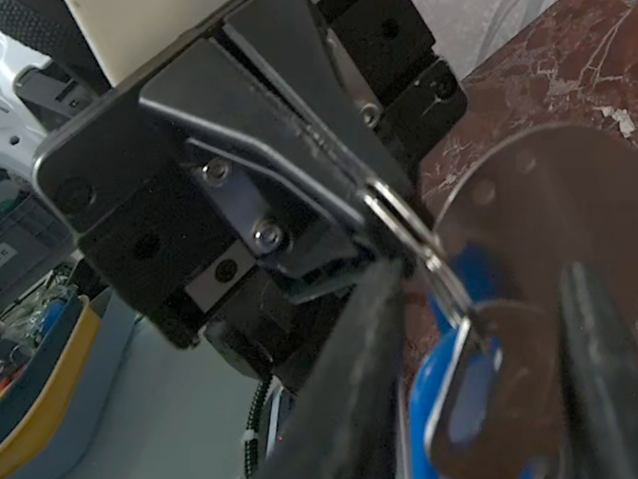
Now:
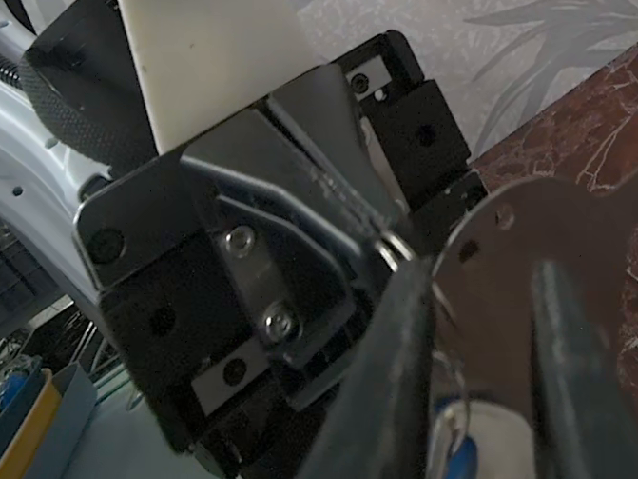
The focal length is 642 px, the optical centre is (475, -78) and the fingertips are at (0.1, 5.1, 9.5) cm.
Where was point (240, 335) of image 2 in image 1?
[227, 243]
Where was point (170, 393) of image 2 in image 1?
[167, 303]
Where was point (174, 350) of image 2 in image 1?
[163, 269]
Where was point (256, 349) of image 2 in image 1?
[245, 253]
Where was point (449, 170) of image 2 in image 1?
[416, 60]
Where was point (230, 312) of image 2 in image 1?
[216, 230]
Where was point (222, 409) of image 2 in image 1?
[220, 305]
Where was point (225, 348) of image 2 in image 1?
[214, 255]
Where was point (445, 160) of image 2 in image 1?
[411, 50]
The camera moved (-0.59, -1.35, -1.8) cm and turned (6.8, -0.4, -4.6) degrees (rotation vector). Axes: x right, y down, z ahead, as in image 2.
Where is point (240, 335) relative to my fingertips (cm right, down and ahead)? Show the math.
In image 1: (227, 243)
Lens distortion: small
With the camera's turn undone = (227, 243) rotated by (-6.8, 0.4, 4.6) degrees = (186, 321)
Disparity in x = 186 - 240 = -54 px
Pixels from centre = 186 - 475 = -289 px
Depth = (focal length * move right - pixels from centre * move ahead) / disparity = (642 * (-0.59) - (-289) * (-1.8)) / (-54) = (-378.78 - 520.2) / (-54) = -898.98 / (-54) = 16.6 cm
Right of the camera ≈ -6.1 cm
Down from the camera ≈ 10.0 cm
From the fingertips = (right, down, depth) - fingertips = (-6.1, 10.0, 16.6) - (0.1, 5.1, 9.5) = (-6.2, 4.9, 7.1) cm
Between the fingers? no
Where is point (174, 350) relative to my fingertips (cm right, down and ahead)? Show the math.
In image 1: (163, 269)
Lens distortion: small
With the camera's turn undone = (163, 269) rotated by (-6.8, 0.4, 4.6) degrees = (114, 344)
Disparity in x = 114 - 174 = -60 px
Pixels from centre = 114 - 475 = -361 px
Depth = (focal length * move right - pixels from centre * move ahead) / disparity = (642 * (-0.59) - (-361) * (-1.8)) / (-60) = (-378.78 - 649.8) / (-60) = -1028.58 / (-60) = 17.1 cm
Right of the camera ≈ -8.1 cm
Down from the camera ≈ 10.6 cm
From the fingertips = (right, down, depth) - fingertips = (-8.1, 10.6, 17.1) - (0.1, 5.1, 9.5) = (-8.2, 5.5, 7.6) cm
Between the fingers? no
